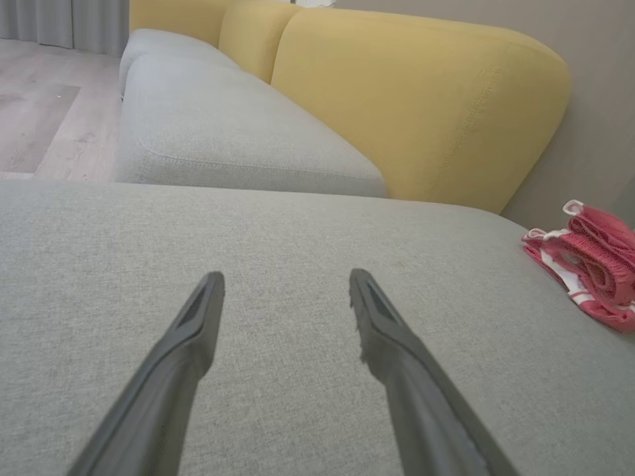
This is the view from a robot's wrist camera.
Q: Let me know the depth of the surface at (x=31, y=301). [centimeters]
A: The surface at (x=31, y=301) sits about 17.2cm away.
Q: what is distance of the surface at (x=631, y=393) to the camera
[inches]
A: Maybe 11.5in.
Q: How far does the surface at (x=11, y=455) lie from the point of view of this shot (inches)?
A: Maybe 4.4in.
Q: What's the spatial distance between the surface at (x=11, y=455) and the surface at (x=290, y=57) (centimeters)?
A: Straight line: 150.8cm.
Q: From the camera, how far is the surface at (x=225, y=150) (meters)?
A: The surface at (x=225, y=150) sits about 0.589m away.
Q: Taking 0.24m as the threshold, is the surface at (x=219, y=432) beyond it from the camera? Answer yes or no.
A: No.
